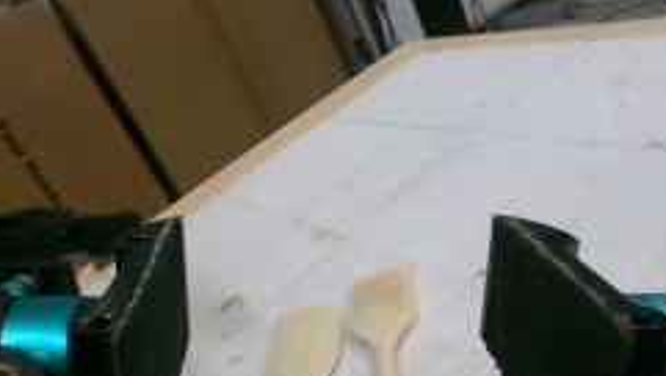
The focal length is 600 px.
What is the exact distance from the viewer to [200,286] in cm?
40.8

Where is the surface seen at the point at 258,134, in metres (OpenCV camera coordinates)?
(-0.267, -0.187, 2.124)

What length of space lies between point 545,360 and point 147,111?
1952 mm

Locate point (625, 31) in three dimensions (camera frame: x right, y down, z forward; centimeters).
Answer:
(22.5, -11.9, 49.7)

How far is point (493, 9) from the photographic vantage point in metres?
2.536

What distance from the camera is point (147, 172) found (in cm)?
195.5

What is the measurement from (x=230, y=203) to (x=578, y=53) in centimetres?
29.4

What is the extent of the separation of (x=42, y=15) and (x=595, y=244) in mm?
1812

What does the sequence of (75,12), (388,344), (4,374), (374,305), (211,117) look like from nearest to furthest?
(4,374), (388,344), (374,305), (75,12), (211,117)

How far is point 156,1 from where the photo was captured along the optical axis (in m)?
1.869

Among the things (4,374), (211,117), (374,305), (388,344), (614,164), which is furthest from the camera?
(211,117)

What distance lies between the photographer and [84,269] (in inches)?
22.86

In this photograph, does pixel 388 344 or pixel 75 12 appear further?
pixel 75 12

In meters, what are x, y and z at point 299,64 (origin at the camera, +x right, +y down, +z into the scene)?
(-0.122, -0.429, 2.157)

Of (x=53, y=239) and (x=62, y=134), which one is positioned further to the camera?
(x=62, y=134)

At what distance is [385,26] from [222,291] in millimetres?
1107

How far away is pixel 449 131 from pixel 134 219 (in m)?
0.239

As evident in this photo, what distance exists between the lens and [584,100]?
0.405 m

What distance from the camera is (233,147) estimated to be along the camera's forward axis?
6.840 ft

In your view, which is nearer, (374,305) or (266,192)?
(374,305)

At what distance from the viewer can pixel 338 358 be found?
0.938 ft

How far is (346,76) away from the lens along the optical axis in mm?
2331

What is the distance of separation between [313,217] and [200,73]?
1656 mm
